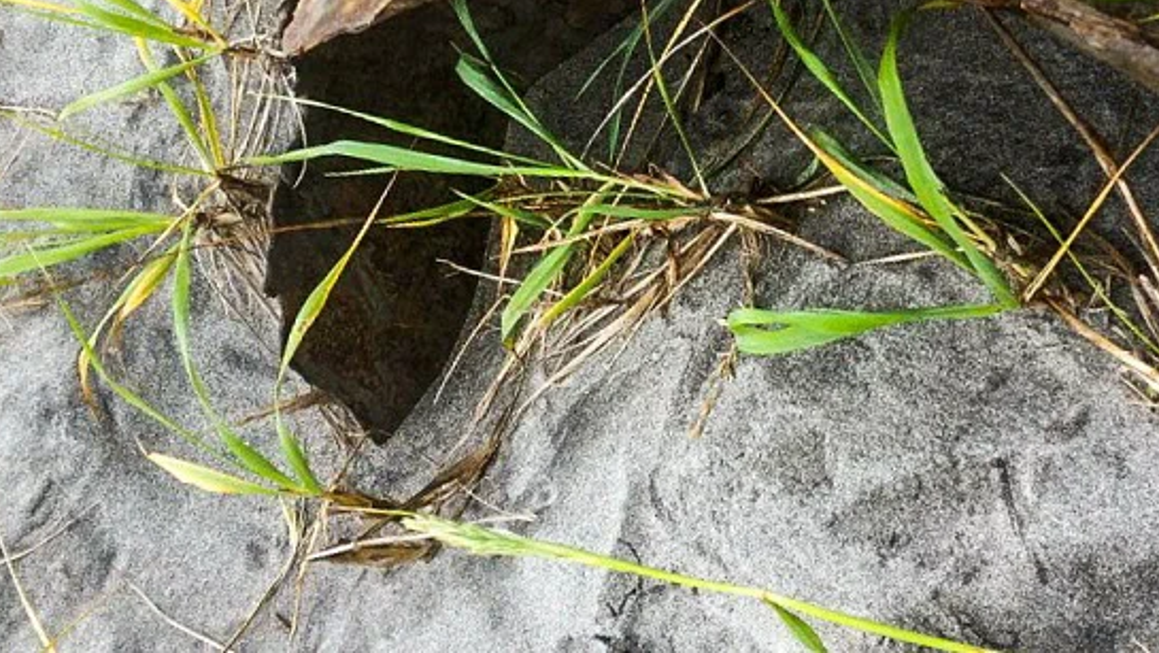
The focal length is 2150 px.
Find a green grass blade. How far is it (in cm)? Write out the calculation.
Position in the image: (926, 169)
Opposite edges: (889, 28), (1004, 305)
Size in the image = √((1004 - 889)² + (305 - 28)²) = 300 px
Actual size ≈ 9.1 cm
Depth = focal length · actual size / size in the image = 2150 · 9.1 / 300 = 65.2 cm
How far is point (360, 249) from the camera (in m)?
0.835
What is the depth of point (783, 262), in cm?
75.2
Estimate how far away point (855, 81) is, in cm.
75.8
